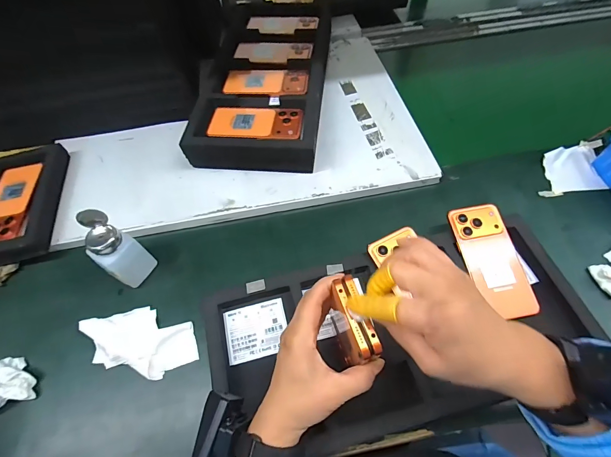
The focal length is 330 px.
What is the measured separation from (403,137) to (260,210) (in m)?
0.299

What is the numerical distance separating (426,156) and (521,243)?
206 millimetres

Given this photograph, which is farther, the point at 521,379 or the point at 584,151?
the point at 584,151

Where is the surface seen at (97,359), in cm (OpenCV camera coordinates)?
(-28.0, 17.6, 45.0)

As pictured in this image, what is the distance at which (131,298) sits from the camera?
49.7 centimetres

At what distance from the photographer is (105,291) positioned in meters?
0.501

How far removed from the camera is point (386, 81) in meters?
0.719

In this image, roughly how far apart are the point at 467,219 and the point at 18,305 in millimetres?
668

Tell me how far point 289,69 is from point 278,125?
0.170 metres

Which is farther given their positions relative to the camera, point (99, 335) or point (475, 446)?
point (475, 446)

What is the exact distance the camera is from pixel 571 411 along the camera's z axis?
0.248m

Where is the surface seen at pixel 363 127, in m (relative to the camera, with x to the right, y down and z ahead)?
(0.112, -0.194, 0.641)

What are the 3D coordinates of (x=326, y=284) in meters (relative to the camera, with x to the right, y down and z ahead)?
(0.021, 0.055, 0.327)

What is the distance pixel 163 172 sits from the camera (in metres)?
0.609

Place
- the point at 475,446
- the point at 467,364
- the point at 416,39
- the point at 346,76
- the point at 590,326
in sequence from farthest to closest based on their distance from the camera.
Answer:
1. the point at 416,39
2. the point at 346,76
3. the point at 475,446
4. the point at 590,326
5. the point at 467,364

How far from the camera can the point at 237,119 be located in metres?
0.590

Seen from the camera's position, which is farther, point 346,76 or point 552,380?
point 346,76

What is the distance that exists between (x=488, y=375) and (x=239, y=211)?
0.408 metres

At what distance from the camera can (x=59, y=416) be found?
0.416 meters

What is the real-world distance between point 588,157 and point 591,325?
33.0 cm

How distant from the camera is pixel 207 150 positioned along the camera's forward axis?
55.1cm

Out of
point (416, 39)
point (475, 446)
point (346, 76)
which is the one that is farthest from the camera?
point (416, 39)

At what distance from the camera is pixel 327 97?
0.699m
